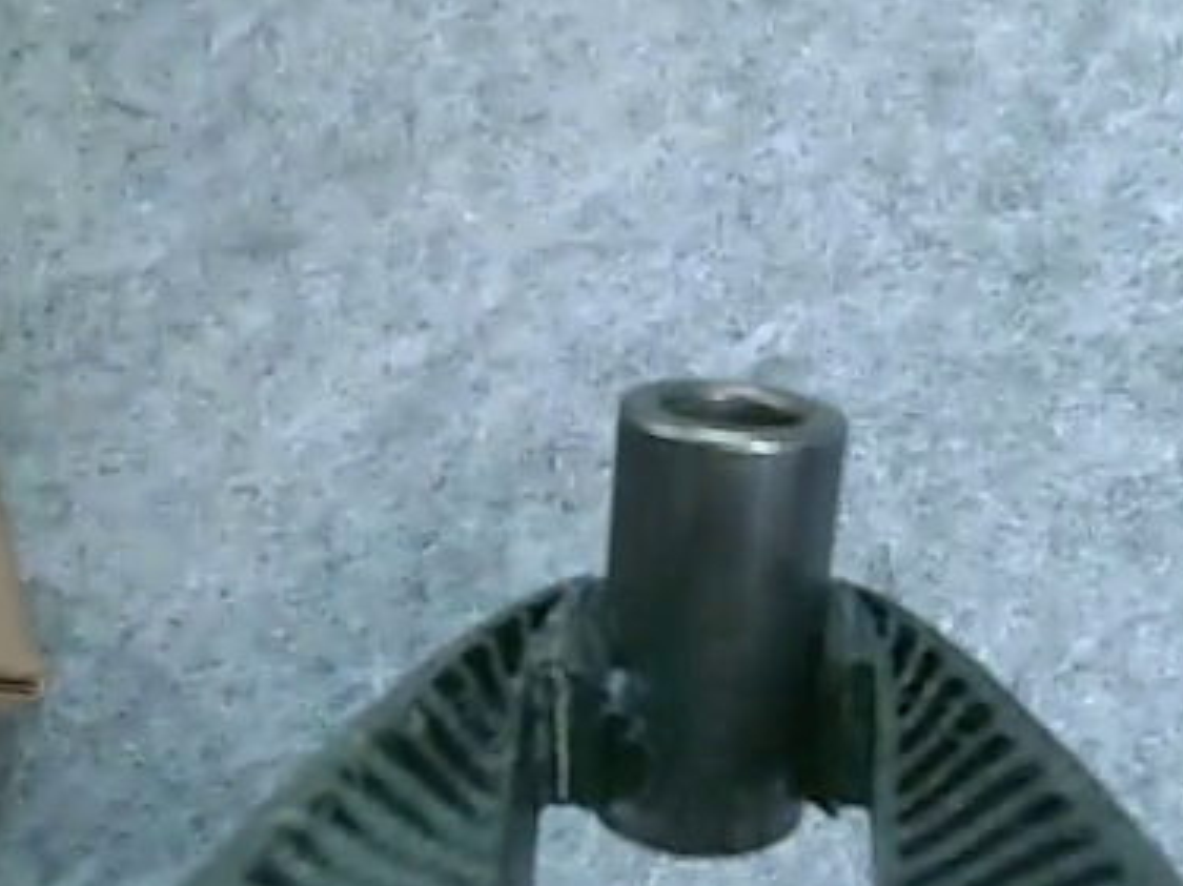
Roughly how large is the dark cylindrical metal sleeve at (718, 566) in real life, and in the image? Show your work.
Real size ≈ 3.9 cm
Endpoints: (691, 854), (736, 386)
Size in pixels = √((736 − 691)² + (854 − 386)²) = 470 px
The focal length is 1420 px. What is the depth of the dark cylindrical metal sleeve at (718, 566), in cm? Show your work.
Depth = focal length × real size / size in pixels = 1420 × 3.9 / 470 = 11.8 cm
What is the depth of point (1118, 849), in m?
0.092
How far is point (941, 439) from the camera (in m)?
0.201
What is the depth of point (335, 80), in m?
0.232
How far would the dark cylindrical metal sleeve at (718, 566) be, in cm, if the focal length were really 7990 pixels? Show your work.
Depth = focal length × real size / size in pixels = 7990 × 3.9 / 470 = 66.3 cm
